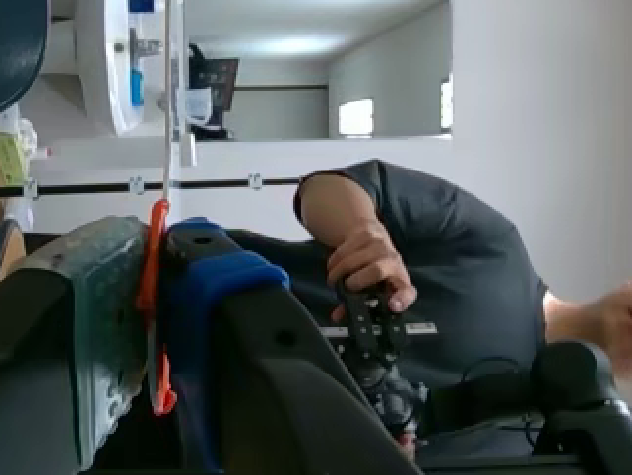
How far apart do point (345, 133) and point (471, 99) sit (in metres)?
0.530

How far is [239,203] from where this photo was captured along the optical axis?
2.657 m

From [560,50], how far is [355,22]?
0.723 m

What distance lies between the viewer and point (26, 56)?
0.578m

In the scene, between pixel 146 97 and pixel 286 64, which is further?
pixel 286 64

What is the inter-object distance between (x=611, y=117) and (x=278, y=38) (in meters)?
1.213

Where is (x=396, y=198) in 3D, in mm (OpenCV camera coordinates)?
(114, -57, 1130)

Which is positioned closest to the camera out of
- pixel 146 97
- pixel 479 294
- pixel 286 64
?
pixel 479 294

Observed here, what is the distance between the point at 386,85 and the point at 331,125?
0.265m

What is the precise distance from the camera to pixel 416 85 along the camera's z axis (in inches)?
111.96

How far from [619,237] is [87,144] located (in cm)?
182.3

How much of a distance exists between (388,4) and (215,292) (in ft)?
9.240

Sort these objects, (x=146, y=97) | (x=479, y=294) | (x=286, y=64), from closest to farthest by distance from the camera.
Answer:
1. (x=479, y=294)
2. (x=146, y=97)
3. (x=286, y=64)

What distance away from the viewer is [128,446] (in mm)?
922

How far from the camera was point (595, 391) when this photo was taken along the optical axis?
0.999m

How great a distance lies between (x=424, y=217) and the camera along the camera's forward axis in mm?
1144

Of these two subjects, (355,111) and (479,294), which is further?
(355,111)

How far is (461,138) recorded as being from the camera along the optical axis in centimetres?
267.8

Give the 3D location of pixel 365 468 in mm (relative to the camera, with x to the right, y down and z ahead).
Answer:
(4, 21, 71)

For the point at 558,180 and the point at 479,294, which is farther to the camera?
the point at 558,180

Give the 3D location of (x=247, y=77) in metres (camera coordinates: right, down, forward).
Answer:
(-0.266, -0.610, 2.936)

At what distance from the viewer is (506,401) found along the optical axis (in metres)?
1.049

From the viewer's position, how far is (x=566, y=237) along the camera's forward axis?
2751 millimetres
